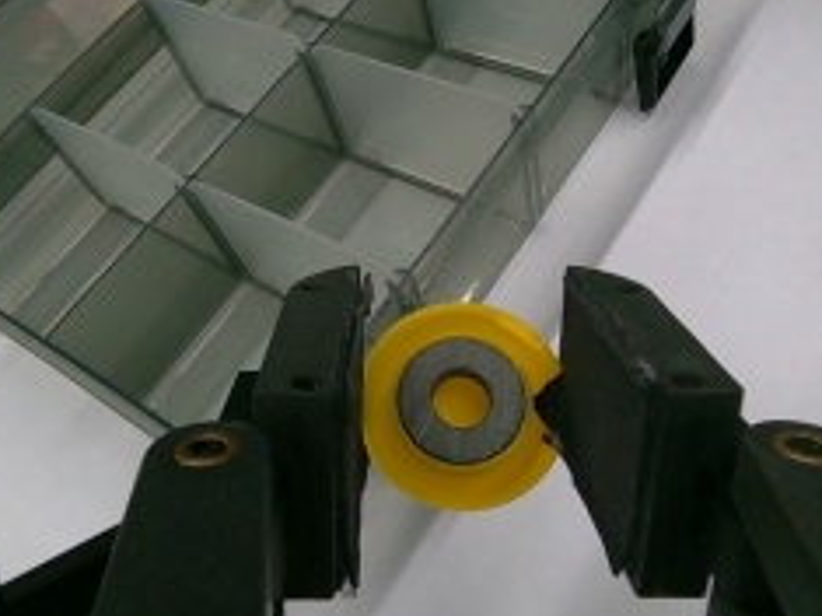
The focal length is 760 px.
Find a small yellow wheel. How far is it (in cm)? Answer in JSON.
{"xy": [459, 365], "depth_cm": 9.6}
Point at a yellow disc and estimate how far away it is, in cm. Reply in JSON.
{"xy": [480, 484], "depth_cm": 9.2}
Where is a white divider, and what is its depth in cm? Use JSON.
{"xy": [236, 54], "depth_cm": 21.8}
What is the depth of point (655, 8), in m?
0.186
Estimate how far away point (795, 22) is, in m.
0.218
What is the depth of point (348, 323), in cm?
9.1
